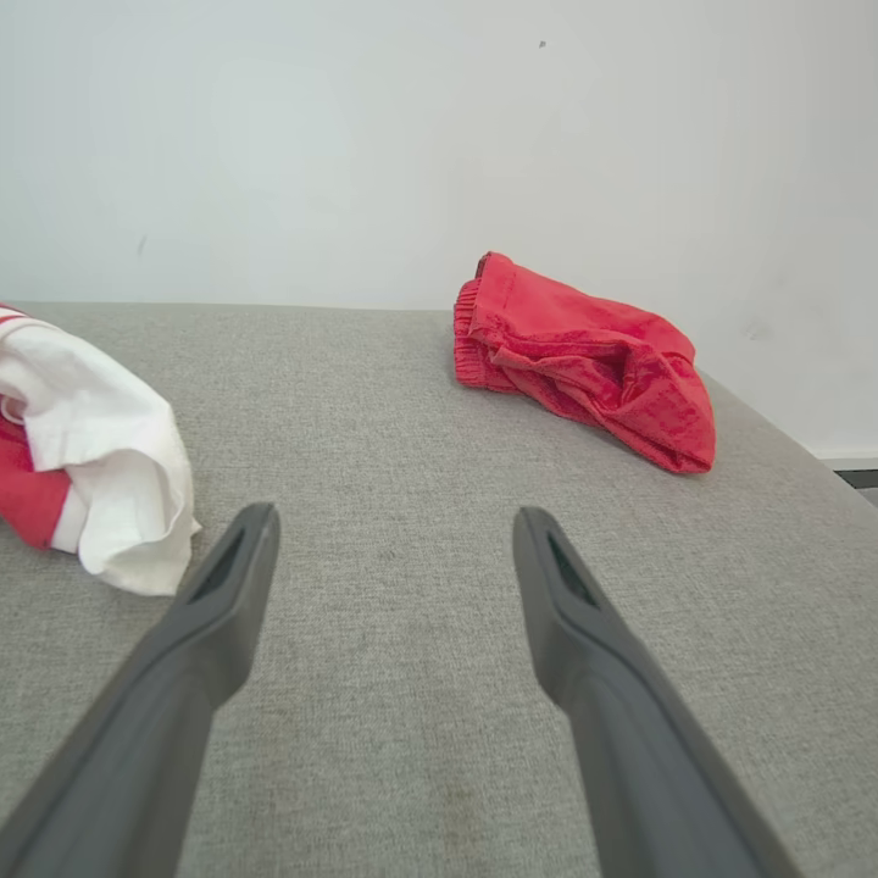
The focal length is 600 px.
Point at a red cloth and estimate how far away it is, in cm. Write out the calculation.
Pixel: (559, 345)
Opposite edges: (455, 306), (711, 412)
Span in the image = √((711 - 455)² + (412 - 306)²) = 277 px
Real span ≈ 15.0 cm
Distance from the camera = focal length · real span / span in the image = 600 · 15.0 / 277 = 32.5 cm
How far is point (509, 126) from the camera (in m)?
0.581
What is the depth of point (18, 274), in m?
0.585
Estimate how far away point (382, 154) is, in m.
0.578
